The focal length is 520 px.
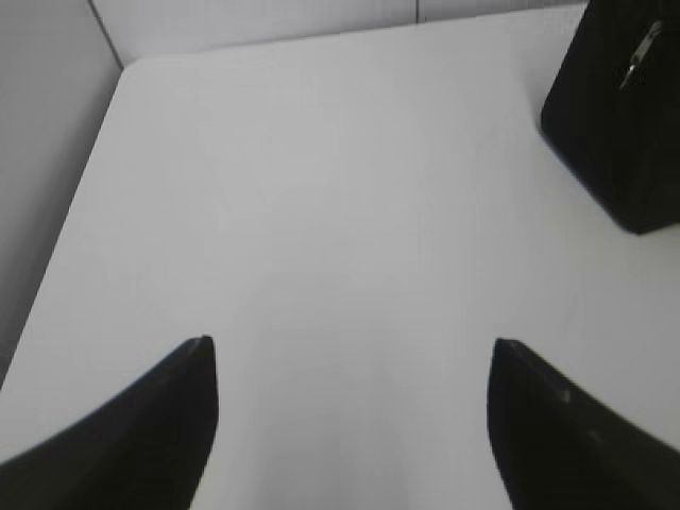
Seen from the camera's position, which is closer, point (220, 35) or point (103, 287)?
point (103, 287)

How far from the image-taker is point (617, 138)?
0.361 m

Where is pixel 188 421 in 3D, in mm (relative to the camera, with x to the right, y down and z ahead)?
(-30, 35, 102)

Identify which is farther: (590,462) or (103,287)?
(103,287)

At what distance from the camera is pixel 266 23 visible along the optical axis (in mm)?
590

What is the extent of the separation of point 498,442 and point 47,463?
8.4 centimetres

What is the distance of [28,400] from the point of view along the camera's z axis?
0.347 metres

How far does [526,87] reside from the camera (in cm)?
50.3

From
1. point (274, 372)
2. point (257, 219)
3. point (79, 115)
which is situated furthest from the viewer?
point (79, 115)

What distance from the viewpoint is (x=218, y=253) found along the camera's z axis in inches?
16.16

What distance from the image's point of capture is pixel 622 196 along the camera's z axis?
0.373 meters

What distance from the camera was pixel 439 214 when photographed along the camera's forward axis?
1.357 feet

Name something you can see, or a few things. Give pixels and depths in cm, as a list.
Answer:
- bag (622, 117): 35.3 cm
- side wall (41, 190): 48.1 cm

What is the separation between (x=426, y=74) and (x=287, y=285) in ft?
0.919

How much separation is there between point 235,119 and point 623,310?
0.376 meters

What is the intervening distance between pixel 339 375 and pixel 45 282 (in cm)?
24.7

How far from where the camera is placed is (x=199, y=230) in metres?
0.428

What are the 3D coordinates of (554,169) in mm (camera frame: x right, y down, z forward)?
(174, -58, 432)
